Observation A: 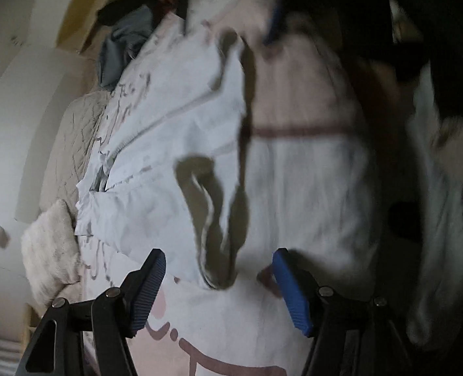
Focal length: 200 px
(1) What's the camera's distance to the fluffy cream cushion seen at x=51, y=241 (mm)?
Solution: Looks like 478 mm.
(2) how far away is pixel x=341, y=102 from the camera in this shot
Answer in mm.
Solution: About 102 mm.
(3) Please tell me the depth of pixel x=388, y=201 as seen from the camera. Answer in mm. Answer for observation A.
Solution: Estimated at 83 mm.
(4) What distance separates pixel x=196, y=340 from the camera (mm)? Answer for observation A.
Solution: Its depth is about 120 mm.
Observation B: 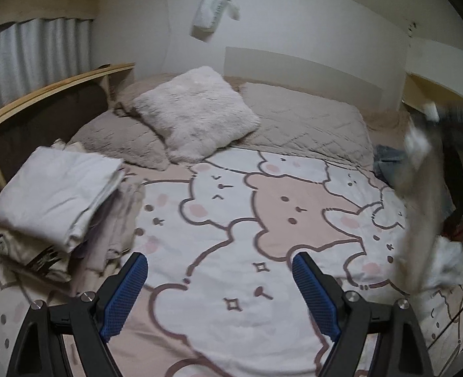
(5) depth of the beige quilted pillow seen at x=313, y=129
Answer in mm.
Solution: Roughly 783 mm from the viewpoint.
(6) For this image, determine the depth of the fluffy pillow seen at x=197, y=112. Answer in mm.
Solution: Around 640 mm.
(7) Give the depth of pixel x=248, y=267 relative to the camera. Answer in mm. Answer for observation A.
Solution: Roughly 115 mm from the viewpoint.
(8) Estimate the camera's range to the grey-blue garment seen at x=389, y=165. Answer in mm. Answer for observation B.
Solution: I'd estimate 665 mm.
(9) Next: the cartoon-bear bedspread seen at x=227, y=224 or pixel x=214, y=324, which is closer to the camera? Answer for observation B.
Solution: The nearer one is pixel x=214, y=324.
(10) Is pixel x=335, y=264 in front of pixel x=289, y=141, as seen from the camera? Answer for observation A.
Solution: Yes.
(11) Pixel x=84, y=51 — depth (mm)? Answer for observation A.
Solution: Approximately 929 mm.
